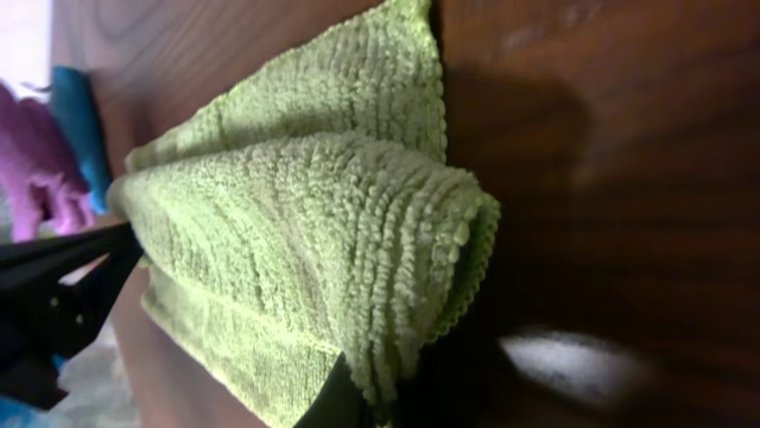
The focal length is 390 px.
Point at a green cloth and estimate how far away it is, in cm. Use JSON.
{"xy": [289, 165], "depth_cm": 8.9}
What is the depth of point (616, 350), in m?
0.06
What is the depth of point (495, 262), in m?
0.07
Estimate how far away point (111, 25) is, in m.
0.25
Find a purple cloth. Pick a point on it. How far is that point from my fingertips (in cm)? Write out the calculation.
Where the fingertips would meet: at (375, 354), depth ≈ 9.5 cm
Purple cloth: at (43, 184), depth ≈ 35.1 cm
Ahead = object depth - fingertip depth = 35.1 - 9.5 = 25.6 cm
Right of the fingertips ≈ -30.6 cm
Down from the fingertips ≈ -6.0 cm
Straight-line distance = √(ahead² + right² + down²) = √(25.6² + (-30.6)² + (-6.0)²) = 40.3 cm
